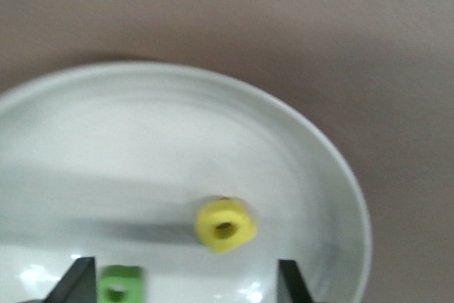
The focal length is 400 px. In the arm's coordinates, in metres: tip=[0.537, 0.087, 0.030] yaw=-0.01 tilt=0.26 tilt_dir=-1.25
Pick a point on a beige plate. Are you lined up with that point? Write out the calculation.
Beige plate: pixel (326, 162)
Spot straight below the gripper: (187, 233)
Gap right in the picture: about 0.060 m
Gap up in the picture: about 0.043 m
Picture right, in the arm's axes = (cos(yaw), sin(yaw)) = (cos(-0.01), sin(-0.01)) = (1.000, -0.010)
Picture up, in the arm's axes = (-sin(yaw), cos(yaw)) = (0.010, 1.000)
Move = gap right * picture right + gap up * picture up = 0.060 * (1.000, -0.010) + 0.043 * (0.010, 1.000) = (0.060, 0.042) m
Target = tip + move = (0.537, 0.087) + (0.060, 0.042) = (0.597, 0.129) m
Distance to move = sqrt(0.060^2 + 0.042^2) = 0.073 m
Lined up (within 0.02 m)? 0.073 >= 0.02, so no
